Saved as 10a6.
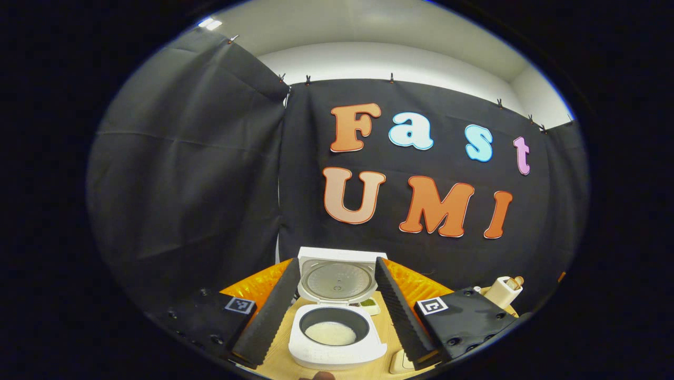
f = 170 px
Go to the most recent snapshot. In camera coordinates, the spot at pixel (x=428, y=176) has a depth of 74.6 cm.
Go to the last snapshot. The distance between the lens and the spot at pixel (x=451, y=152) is 70.0 cm.
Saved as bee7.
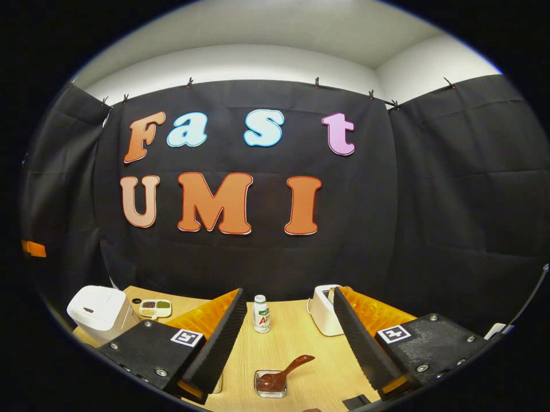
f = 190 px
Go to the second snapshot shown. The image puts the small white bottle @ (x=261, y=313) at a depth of 52.0 cm.
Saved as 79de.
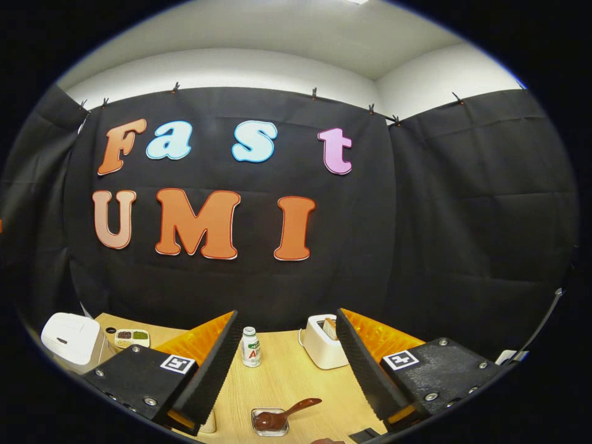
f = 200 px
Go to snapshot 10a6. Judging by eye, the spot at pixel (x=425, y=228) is 75.2 cm from the camera.
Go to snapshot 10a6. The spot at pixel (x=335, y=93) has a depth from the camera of 88.8 cm.
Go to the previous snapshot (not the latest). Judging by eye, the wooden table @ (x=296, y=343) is 46.0 cm from the camera.
